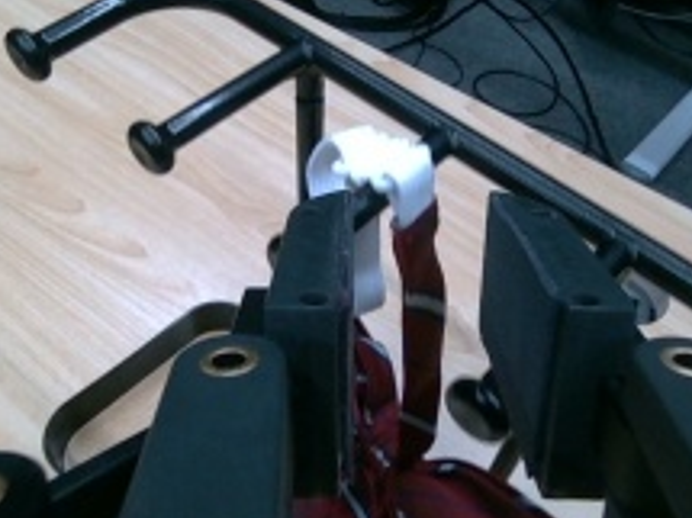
Camera distance of the point at (365, 1)? [centimetres] 166
Range to the point at (394, 162)? [centimetres] 14
At which pixel can you see the white clip, and how far away, in centimetres? Don't guess: give 'absent' if it isn't shown. (371, 165), 14cm
